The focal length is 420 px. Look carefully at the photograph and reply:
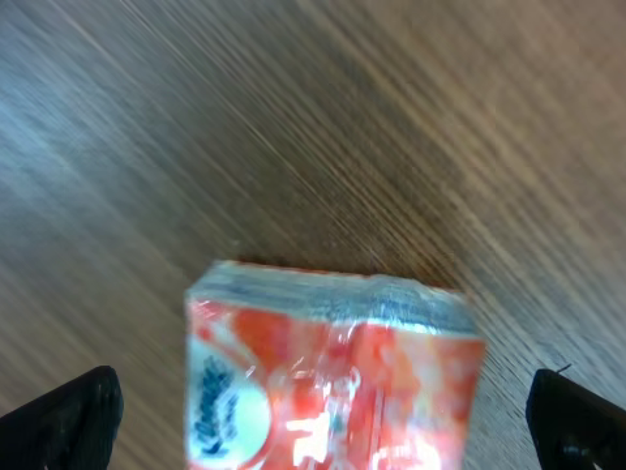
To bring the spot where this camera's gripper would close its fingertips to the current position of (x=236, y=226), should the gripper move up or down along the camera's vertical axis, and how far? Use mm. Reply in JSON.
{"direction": "up", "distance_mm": 37}

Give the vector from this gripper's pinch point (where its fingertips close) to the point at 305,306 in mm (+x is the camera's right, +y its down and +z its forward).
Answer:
(-4, -18, 7)

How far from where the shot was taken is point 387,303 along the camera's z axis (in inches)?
4.05

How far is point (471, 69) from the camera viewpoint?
0.10m

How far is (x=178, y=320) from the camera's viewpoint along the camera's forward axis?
0.14 metres

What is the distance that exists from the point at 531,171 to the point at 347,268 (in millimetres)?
56

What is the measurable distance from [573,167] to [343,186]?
0.06 m

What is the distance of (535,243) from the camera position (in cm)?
11.4

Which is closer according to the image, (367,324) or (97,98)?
(367,324)

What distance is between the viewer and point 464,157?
0.364ft

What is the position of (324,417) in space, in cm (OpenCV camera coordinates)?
(0.3, 4.3, 10.0)

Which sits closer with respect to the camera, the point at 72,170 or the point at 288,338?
the point at 288,338

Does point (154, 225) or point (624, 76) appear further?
point (154, 225)

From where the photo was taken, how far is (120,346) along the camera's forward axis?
0.468 feet

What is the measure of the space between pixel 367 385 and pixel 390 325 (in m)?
0.01

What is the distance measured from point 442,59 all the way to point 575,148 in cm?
4.1

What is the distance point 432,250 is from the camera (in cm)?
11.9

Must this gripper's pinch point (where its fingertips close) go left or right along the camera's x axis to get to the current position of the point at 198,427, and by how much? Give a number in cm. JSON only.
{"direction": "left", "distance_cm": 3.1}

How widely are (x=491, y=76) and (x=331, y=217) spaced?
55mm

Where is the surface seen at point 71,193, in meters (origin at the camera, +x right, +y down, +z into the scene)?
(-0.074, -0.013, 0.130)

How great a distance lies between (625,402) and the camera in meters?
0.12

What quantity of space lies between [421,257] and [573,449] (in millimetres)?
57

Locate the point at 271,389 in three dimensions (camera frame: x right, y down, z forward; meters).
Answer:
(-0.010, 0.036, 0.100)

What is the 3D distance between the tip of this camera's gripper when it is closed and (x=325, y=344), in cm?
1.0

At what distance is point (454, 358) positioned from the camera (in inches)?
3.64
